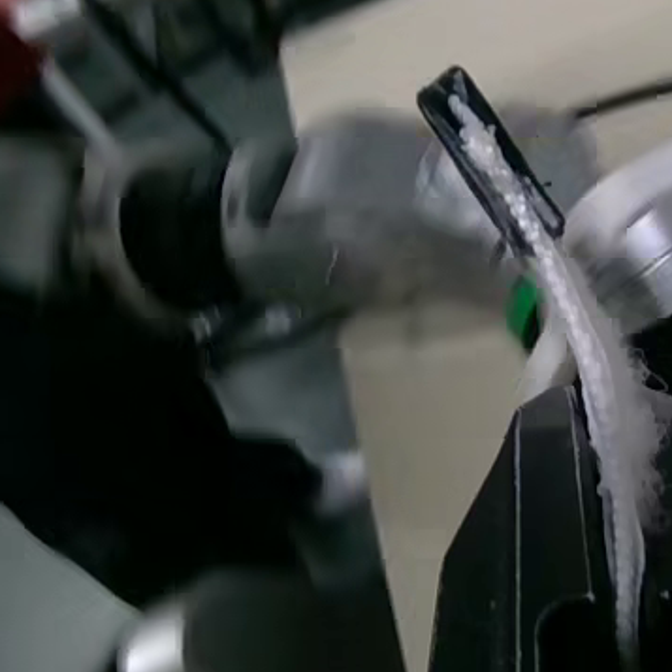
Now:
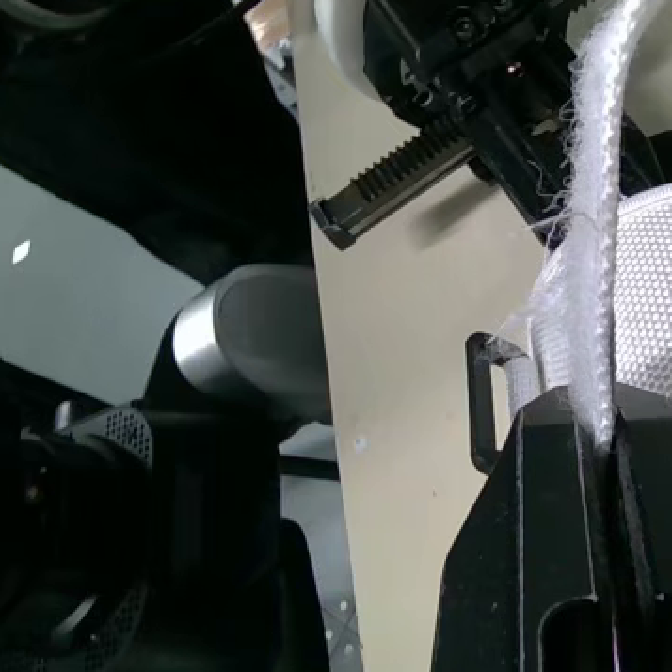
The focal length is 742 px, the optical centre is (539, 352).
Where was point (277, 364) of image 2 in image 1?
out of view
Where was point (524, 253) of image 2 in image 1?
hidden
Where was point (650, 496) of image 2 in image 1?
on the gripper
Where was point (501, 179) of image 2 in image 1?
hidden
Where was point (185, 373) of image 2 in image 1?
out of view
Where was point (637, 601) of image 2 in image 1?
on the gripper
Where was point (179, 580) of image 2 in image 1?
out of view
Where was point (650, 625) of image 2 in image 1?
on the gripper
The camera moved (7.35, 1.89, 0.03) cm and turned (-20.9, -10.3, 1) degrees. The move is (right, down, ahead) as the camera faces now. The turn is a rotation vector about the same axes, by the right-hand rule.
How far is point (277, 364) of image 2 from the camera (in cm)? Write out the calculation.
Same point in image 1: out of view, so can't triangulate
Depth by eye ~ 40.2 cm
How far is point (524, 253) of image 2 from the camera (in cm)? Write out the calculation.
Same point in image 1: hidden, so can't triangulate
Depth by eye ~ 21.4 cm
